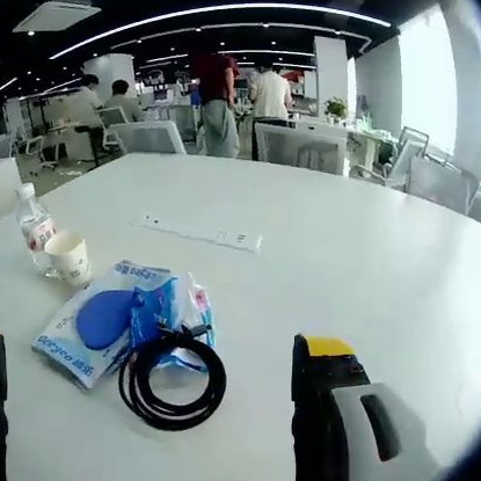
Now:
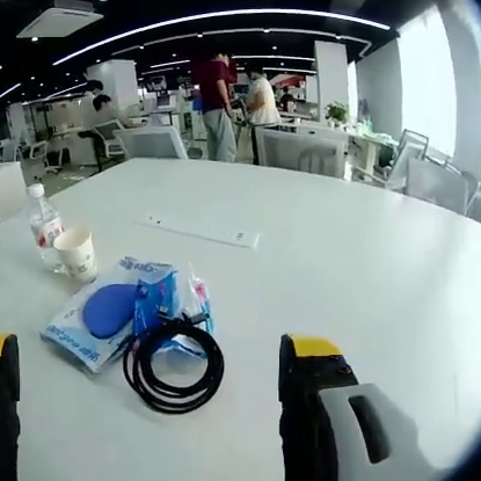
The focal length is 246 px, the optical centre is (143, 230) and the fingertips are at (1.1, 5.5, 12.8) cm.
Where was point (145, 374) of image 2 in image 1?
[143, 391]
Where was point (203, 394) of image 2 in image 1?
[203, 412]
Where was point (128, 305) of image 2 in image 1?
[124, 313]
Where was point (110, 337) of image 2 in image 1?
[105, 349]
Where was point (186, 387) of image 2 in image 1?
[185, 405]
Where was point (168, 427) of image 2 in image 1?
[167, 443]
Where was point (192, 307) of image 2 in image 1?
[192, 318]
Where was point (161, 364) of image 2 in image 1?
[160, 378]
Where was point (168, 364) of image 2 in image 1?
[167, 378]
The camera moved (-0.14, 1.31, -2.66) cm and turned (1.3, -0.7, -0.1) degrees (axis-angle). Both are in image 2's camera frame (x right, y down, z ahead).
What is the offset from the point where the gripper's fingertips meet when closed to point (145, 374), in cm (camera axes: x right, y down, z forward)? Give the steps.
In image 1: (143, 391)
Lens distortion: too large to triangulate
Depth ≈ 24.6 cm
Right of the camera ≈ 0.2 cm
Down from the camera ≈ 16.4 cm
From the fingertips = (right, down, depth) - fingertips = (0.2, 16.4, 24.6) - (1.1, 5.5, 12.8) = (-0.9, 10.9, 11.8) cm
If I closed now, would that point be between the fingertips? no
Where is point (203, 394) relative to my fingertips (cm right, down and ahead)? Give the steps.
In image 1: (203, 412)
Lens distortion: too large to triangulate
Depth ≈ 22.3 cm
Right of the camera ≈ 6.6 cm
Down from the camera ≈ 18.3 cm
From the fingertips = (right, down, depth) - fingertips = (6.6, 18.3, 22.3) - (1.1, 5.5, 12.8) = (5.5, 12.8, 9.5) cm
If I closed now, would that point be between the fingertips? no
